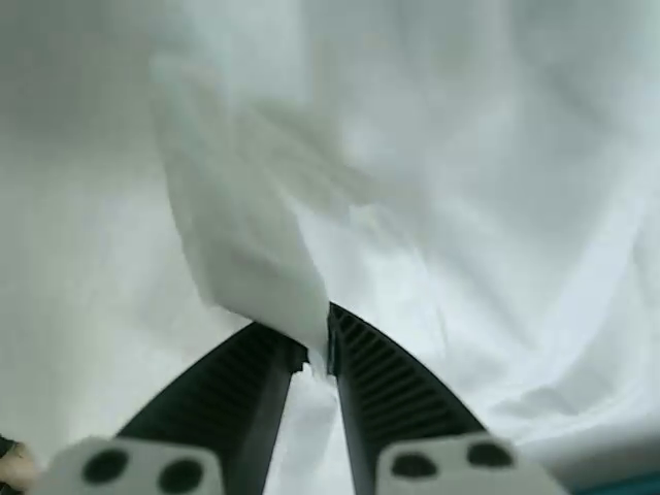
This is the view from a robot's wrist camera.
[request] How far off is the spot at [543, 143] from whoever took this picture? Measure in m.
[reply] It's about 0.144 m away.
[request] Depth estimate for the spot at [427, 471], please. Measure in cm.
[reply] Somewhere near 7.5 cm.
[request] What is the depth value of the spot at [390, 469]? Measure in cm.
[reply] Maybe 7.3 cm.
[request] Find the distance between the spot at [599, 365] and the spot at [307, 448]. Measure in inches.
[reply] Roughly 4.8 in.
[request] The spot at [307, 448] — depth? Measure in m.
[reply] Somewhere near 0.203 m.
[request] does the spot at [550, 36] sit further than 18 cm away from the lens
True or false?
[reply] False
